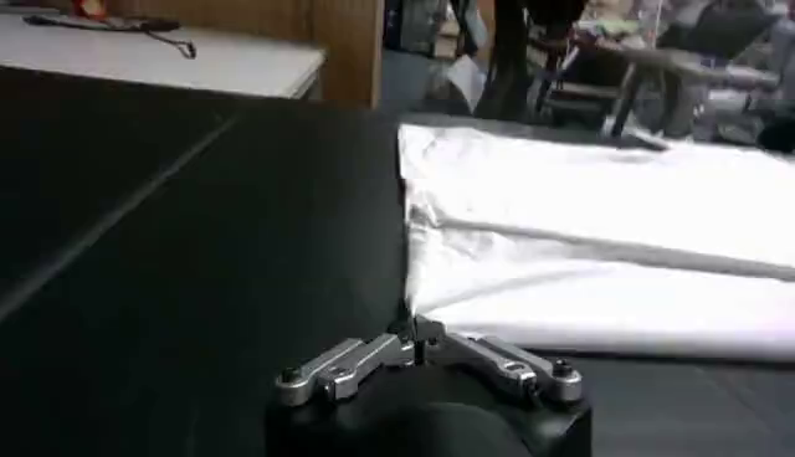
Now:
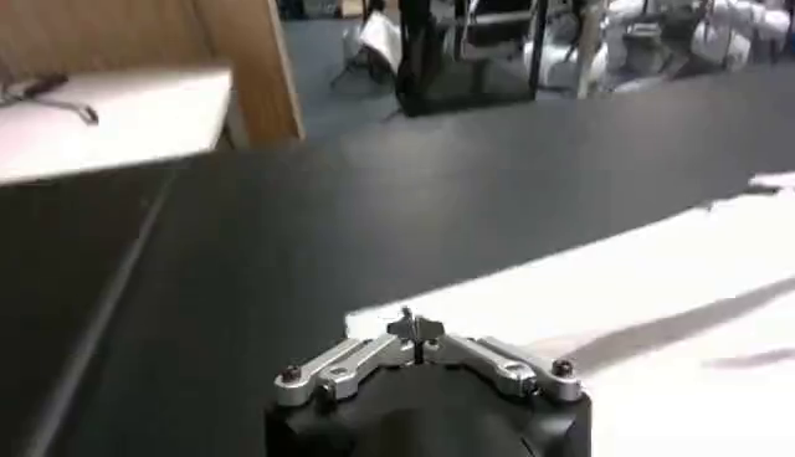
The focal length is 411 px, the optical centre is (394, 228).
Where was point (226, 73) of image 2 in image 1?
[319, 53]
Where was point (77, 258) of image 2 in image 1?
[142, 142]
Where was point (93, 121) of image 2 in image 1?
[191, 56]
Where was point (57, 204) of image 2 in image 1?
[139, 101]
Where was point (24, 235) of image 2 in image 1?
[102, 115]
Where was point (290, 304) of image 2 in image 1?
[334, 226]
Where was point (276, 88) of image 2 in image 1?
[362, 79]
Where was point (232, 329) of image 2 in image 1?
[270, 231]
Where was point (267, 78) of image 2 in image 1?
[356, 68]
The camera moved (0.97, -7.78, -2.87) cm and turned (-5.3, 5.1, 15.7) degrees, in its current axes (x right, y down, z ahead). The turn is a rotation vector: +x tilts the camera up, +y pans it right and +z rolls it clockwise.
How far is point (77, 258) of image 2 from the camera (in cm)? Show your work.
Same point in image 1: (142, 142)
Lens distortion: small
Without the rotation = (142, 142) rotated by (5.3, -5.1, -15.7) degrees = (63, 178)
Shift in y = 178 - 258 = -80 px
Pixels from centre = 178 - 228 = -50 px
Depth = (focal length · move down - pixels from centre · move ahead) / shift = (411 · (-7.78) - (-50) · (-2.87)) / (-80) = (-3197.58 - 143.5) / (-80) = -3341.08 / (-80) = 41.8 cm
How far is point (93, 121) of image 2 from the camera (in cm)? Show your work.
Same point in image 1: (191, 56)
Lens distortion: small
Without the rotation = (191, 56) rotated by (5.3, -5.1, -15.7) degrees = (85, 73)
Shift in y = 73 - 121 = -48 px
Pixels from centre = 73 - 228 = -155 px
Depth = (focal length · move down - pixels from centre · move ahead) / shift = (411 · (-7.78) - (-155) · (-2.87)) / (-48) = (-3197.58 - 444.85) / (-48) = -3642.43 / (-48) = 75.9 cm
